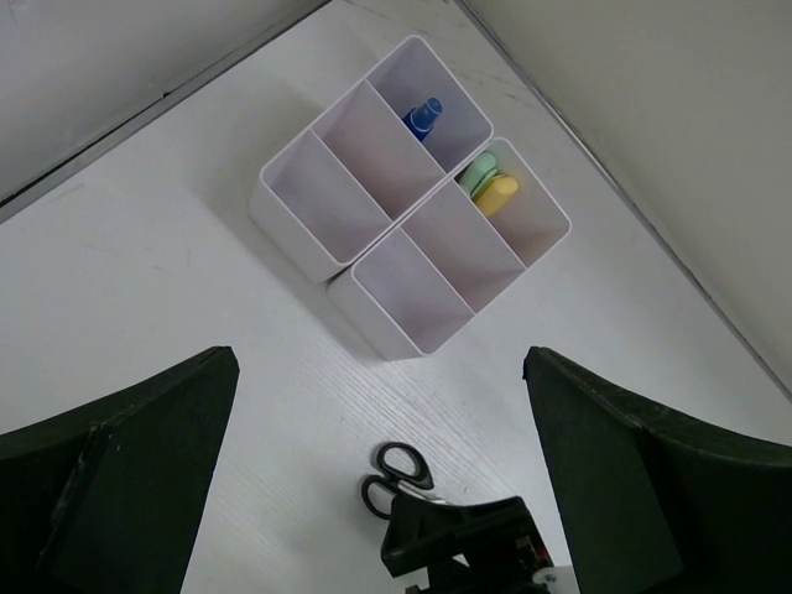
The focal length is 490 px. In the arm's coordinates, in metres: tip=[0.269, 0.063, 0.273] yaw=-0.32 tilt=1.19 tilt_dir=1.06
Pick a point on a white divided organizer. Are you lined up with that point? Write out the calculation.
White divided organizer: pixel (361, 201)
Spot straight below the gripper: (250, 401)
Gap right in the picture ≈ 0.060 m
Gap up in the picture ≈ 0.147 m
Picture right, in the arm's axes = (cos(yaw), sin(yaw)) = (cos(-0.32), sin(-0.32)) = (0.949, -0.315)
Picture up, in the arm's axes = (-sin(yaw), cos(yaw)) = (0.315, 0.949)
Move = gap right × picture right + gap up × picture up = 0.060 × (0.949, -0.315) + 0.147 × (0.315, 0.949) = (0.103, 0.121) m
New position = tip + move = (0.269, 0.063) + (0.103, 0.121) = (0.372, 0.184) m
Length of the move = √(0.103² + 0.121²) = 0.159 m
Lined up (within 0.02 m)? 0.159 ≥ 0.02, so no
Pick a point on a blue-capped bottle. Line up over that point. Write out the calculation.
Blue-capped bottle: pixel (418, 120)
Spot straight below the gripper: (250, 401)
Gap right in the picture ≈ 0.091 m
Gap up in the picture ≈ 0.203 m
Picture right, in the arm's axes = (cos(yaw), sin(yaw)) = (cos(-0.32), sin(-0.32)) = (0.949, -0.315)
Picture up, in the arm's axes = (-sin(yaw), cos(yaw)) = (0.315, 0.949)
Move = gap right × picture right + gap up × picture up = 0.091 × (0.949, -0.315) + 0.203 × (0.315, 0.949) = (0.150, 0.164) m
New position = tip + move = (0.269, 0.063) + (0.150, 0.164) = (0.419, 0.227) m
Length of the move = √(0.150² + 0.164²) = 0.222 m
Lined up before moving (within 0.02 m)? 0.222 ≥ 0.02, so no
